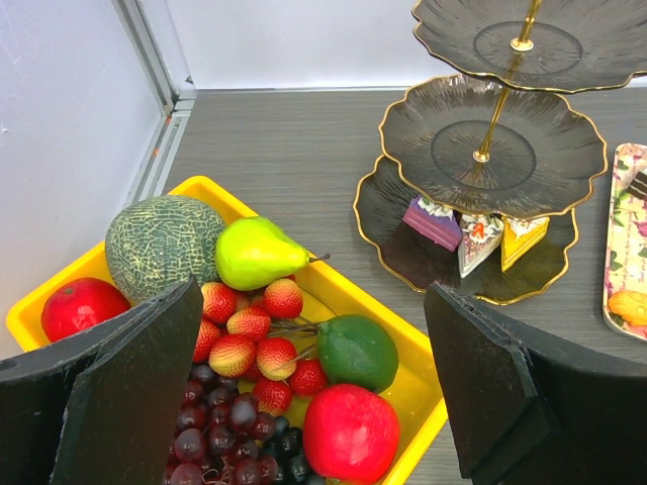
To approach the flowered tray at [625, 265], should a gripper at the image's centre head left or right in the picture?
right
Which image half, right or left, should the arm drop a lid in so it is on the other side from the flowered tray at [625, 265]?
left
